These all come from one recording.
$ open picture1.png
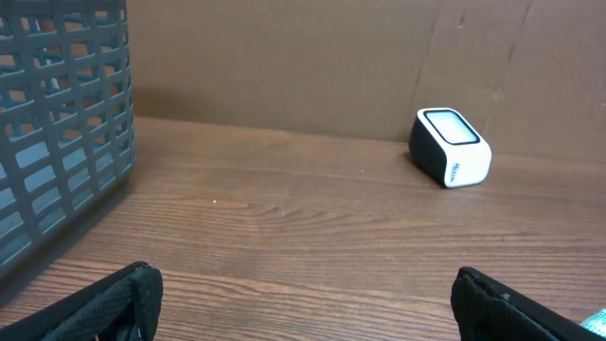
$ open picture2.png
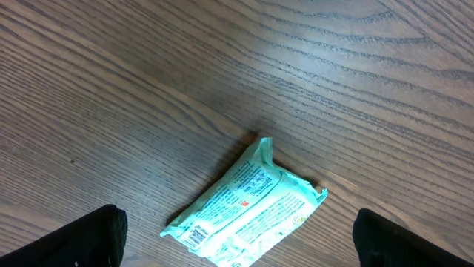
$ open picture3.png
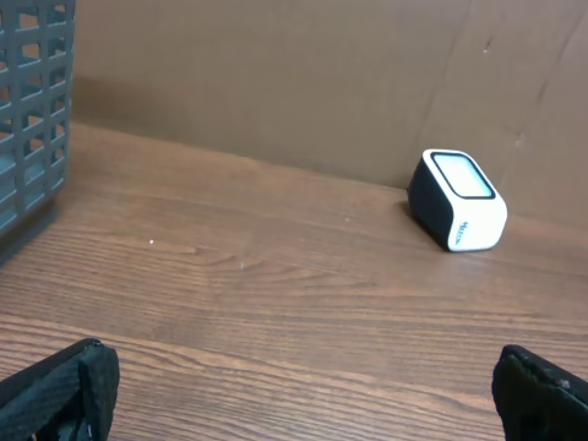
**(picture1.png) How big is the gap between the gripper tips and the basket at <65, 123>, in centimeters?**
Approx. 27.6 centimeters

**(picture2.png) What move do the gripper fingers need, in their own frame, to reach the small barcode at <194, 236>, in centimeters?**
3.5 centimeters left, 9.2 centimeters down, 7.0 centimeters forward

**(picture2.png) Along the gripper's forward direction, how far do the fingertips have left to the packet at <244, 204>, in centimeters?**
Approx. 6.9 centimeters

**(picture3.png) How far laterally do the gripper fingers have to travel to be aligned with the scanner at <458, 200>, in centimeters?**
18.8 centimeters right

